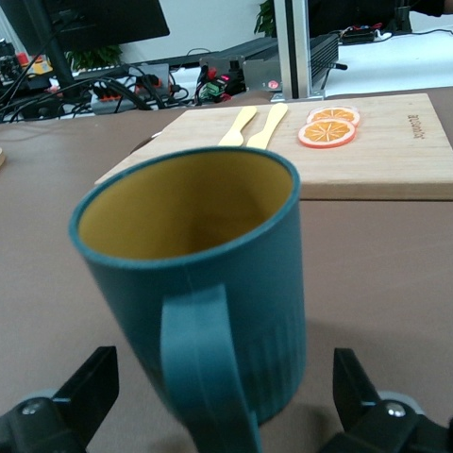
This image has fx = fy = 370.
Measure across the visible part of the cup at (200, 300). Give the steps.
Real size ≈ 6.8 cm
Edges: (108, 304), (303, 297)
Size in the image = √((303 − 108)² + (304 − 297)²) = 195 px
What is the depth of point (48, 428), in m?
0.098
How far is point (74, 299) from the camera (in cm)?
24.1
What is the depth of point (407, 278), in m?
0.213
